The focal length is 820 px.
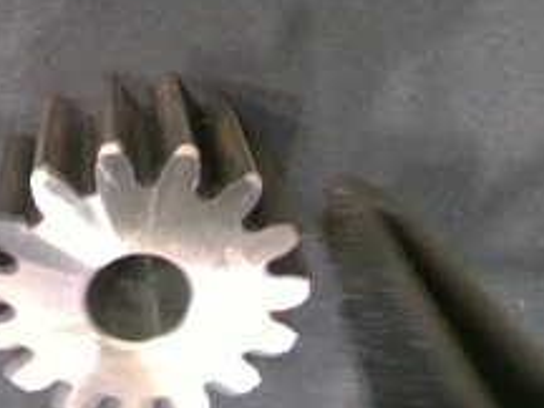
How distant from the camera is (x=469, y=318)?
0.103m

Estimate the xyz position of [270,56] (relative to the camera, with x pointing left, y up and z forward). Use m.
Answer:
(0.001, 0.024, 0.141)

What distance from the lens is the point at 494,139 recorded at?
0.516 feet

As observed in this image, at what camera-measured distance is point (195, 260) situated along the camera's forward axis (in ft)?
0.393

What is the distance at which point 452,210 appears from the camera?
0.535ft

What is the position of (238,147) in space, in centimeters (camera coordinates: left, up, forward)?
(0.6, 0.9, 12.6)

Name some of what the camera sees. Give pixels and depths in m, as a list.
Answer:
- larger gear [137, 293]: 0.123 m

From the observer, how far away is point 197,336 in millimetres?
126

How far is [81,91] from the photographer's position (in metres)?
0.136

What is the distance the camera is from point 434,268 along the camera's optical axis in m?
0.109

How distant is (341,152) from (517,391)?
0.214 ft

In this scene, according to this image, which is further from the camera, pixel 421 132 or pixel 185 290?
pixel 421 132

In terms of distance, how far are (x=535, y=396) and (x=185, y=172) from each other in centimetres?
5.0

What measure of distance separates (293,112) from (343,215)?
0.036m

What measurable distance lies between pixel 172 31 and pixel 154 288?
0.140ft

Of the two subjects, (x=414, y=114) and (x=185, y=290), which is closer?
(x=185, y=290)

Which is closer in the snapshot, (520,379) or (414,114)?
(520,379)

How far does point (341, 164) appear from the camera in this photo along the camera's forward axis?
6.04 inches
